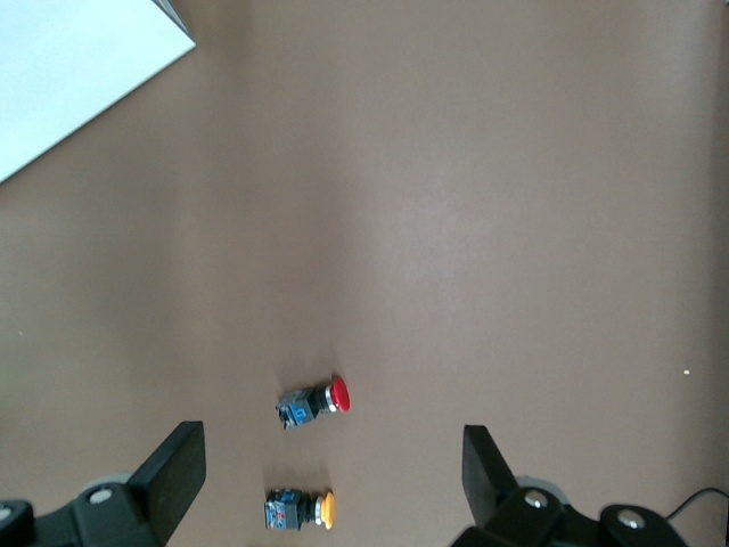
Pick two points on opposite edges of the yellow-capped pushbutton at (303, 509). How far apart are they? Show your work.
Real span ~ 8.3 cm
Edge pixels: (264, 509), (334, 509)
Span in the image = 334 - 264 = 70 px
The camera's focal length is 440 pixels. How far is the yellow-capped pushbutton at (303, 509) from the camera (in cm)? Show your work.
Depth = focal length * real span / span in the image = 440 * 8.3 / 70 = 52.2 cm
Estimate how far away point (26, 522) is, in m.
0.101
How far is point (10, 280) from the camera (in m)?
0.524
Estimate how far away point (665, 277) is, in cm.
49.5
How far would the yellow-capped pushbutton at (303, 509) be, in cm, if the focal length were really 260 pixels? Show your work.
Depth = focal length * real span / span in the image = 260 * 8.3 / 70 = 30.8 cm
